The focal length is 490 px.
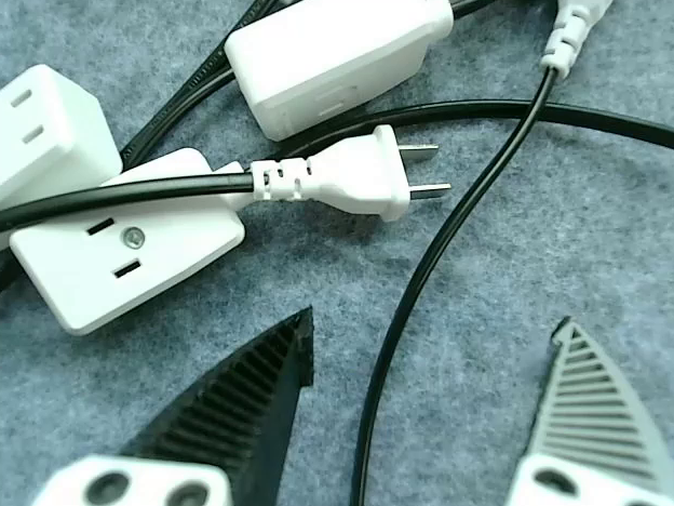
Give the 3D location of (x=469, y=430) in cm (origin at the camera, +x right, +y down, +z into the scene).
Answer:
(3.3, 4.5, 12.3)

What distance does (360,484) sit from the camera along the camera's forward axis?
0.121 m

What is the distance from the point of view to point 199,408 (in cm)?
8.5

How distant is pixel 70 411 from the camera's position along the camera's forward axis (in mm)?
127

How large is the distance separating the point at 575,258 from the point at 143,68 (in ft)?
0.409

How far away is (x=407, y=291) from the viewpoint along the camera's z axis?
12.2cm

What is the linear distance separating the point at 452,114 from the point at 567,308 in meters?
0.057

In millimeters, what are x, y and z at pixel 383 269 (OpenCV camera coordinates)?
(12, 4, 125)

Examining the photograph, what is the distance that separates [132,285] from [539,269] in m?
0.100

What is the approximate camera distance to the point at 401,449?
12.3cm

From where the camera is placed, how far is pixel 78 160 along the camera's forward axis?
0.115 meters

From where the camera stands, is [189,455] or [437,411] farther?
[437,411]

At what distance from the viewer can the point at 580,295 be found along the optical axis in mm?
123

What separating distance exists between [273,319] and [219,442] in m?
0.049

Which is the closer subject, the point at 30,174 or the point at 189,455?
the point at 189,455

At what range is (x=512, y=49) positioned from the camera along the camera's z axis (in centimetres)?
12.6

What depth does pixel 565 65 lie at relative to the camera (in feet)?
0.407

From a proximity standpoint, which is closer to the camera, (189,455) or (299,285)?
(189,455)

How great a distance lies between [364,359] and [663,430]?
3.00 inches

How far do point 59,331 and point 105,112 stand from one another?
0.198ft

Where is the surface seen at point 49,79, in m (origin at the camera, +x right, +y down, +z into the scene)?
(-0.070, -0.042, 0.119)
